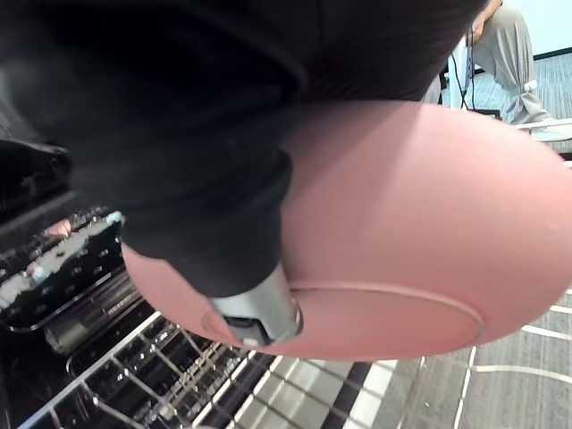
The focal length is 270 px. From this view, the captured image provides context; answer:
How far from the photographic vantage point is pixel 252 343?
79 millimetres

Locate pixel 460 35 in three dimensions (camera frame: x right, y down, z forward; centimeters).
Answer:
(4.5, -4.7, 6.6)

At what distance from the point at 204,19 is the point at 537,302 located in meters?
0.12

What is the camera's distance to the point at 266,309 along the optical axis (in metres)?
0.07

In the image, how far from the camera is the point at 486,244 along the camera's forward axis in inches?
2.87

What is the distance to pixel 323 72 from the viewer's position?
0.06 meters

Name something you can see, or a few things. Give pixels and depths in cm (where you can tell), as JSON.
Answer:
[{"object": "pink cup", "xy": [403, 224], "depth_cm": 7.1}, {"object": "person", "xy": [509, 53]}]

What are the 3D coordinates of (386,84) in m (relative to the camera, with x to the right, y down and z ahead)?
(0.026, -0.034, 0.065)

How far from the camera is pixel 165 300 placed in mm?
123

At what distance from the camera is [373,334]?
12.9 cm

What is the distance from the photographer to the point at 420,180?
0.07 metres

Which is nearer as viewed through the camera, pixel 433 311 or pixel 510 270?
pixel 510 270

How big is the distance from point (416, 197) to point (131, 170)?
0.07 m

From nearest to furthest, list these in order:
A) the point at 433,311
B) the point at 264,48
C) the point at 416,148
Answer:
the point at 264,48
the point at 416,148
the point at 433,311

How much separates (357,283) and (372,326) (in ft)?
0.20

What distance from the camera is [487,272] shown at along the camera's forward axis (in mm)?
76

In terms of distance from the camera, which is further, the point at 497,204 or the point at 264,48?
the point at 497,204

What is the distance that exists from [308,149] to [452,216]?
0.138 feet
